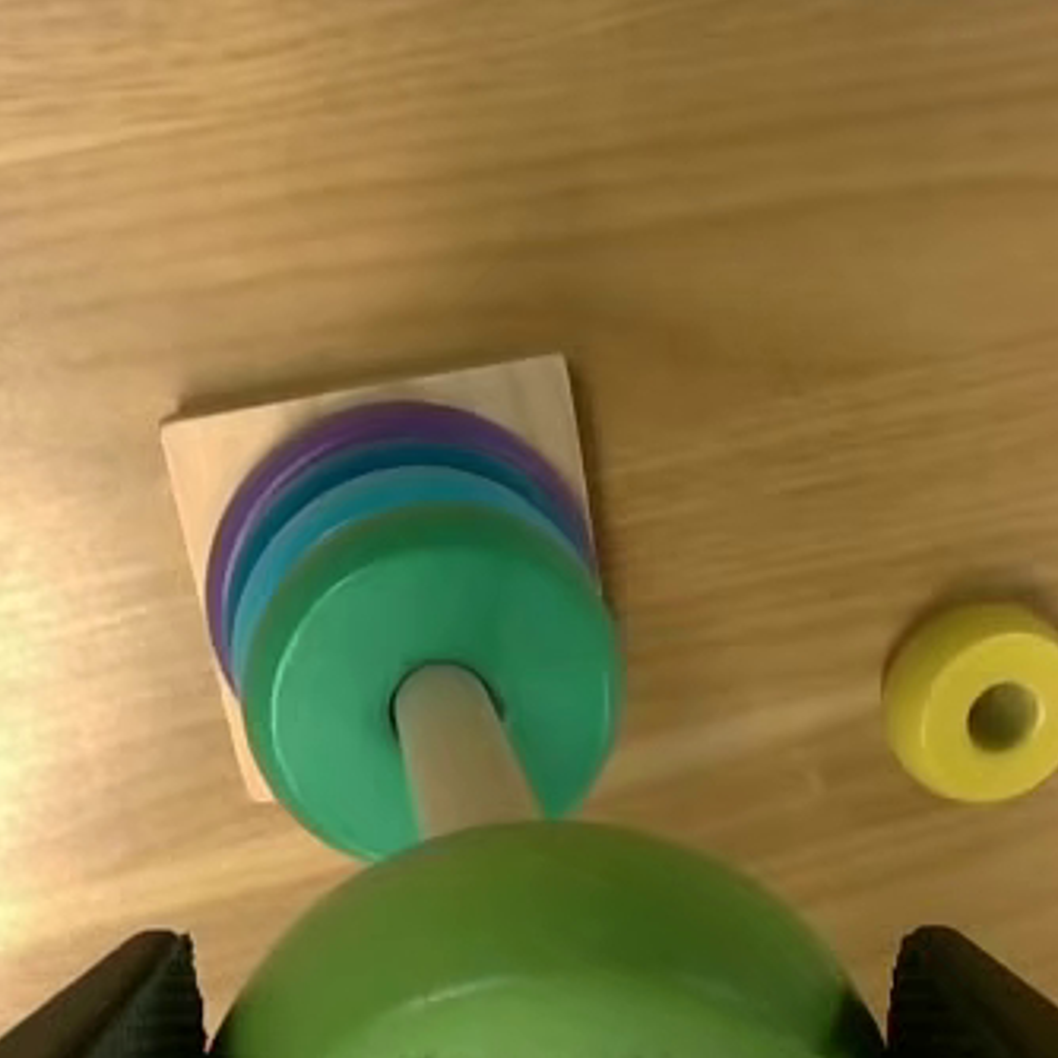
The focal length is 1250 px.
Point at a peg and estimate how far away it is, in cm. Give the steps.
Location: (457, 758)
Edge pixels: (402, 760), (504, 736)
Span in the image = √((504 - 402)² + (760 - 736)²) = 105 px
Physical span ≈ 1.4 cm
Distance from the camera = focal length × physical span / span in the image = 1250 × 1.4 / 105 = 16.7 cm
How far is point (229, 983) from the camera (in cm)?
29.9
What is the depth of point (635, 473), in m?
0.285
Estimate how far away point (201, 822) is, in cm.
28.7
